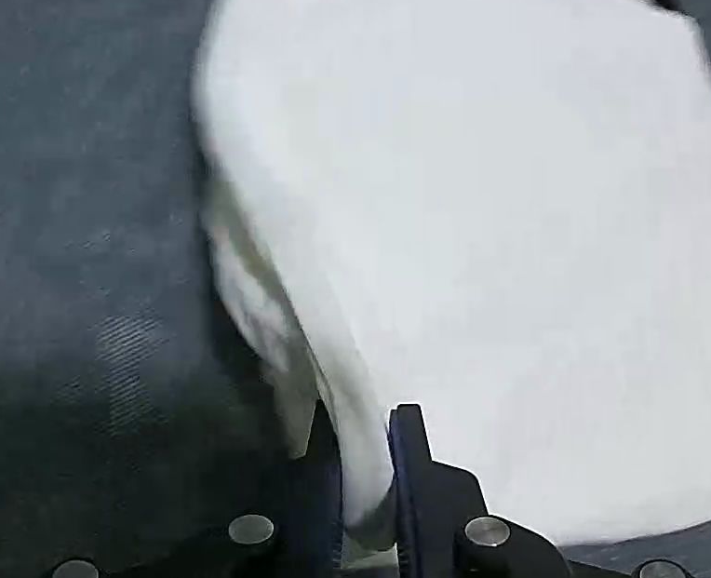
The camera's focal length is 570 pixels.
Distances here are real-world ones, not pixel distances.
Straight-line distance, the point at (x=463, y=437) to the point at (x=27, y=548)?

5.5in.

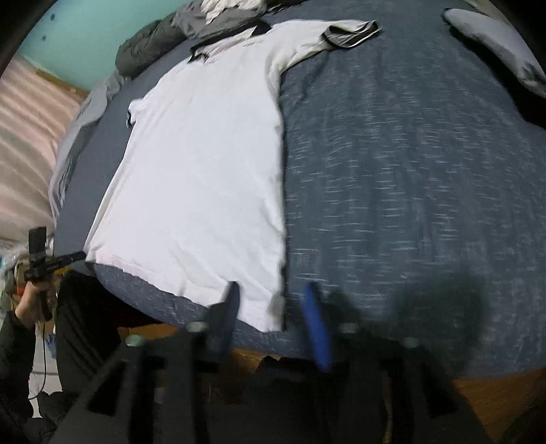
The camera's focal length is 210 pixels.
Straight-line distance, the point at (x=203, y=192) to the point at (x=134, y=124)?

18.4in.

